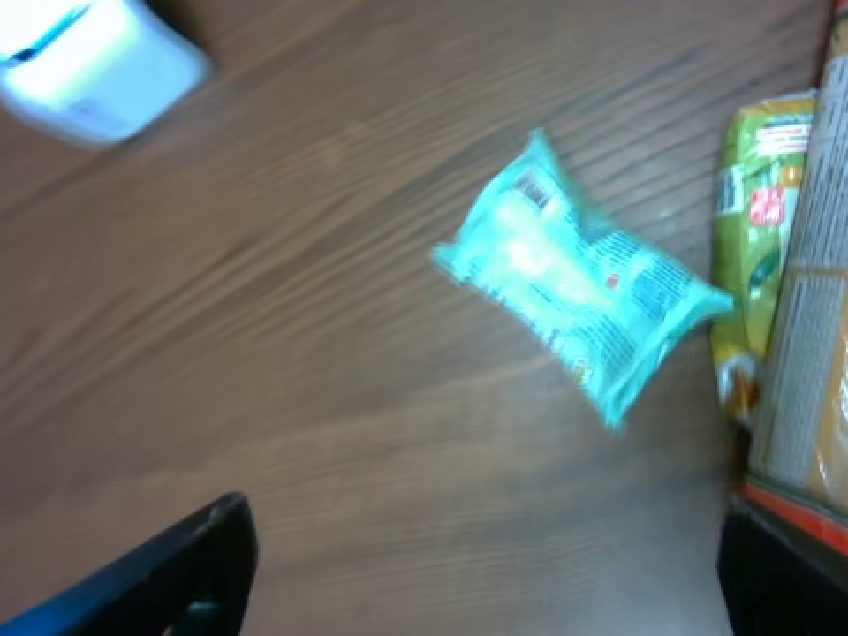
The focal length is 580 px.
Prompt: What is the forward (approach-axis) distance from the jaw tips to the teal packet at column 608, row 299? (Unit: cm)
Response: 16.6 cm

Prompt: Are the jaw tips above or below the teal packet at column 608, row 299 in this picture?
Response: Below

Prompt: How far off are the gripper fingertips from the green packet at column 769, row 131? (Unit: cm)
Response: 20.8 cm

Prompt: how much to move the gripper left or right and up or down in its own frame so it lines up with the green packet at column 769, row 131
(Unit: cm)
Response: Right by 11.4 cm, up by 4.3 cm

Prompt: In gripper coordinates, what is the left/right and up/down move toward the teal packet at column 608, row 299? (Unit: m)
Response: Right by 0.055 m, down by 0.029 m

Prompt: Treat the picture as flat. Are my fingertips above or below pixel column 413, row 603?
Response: Above

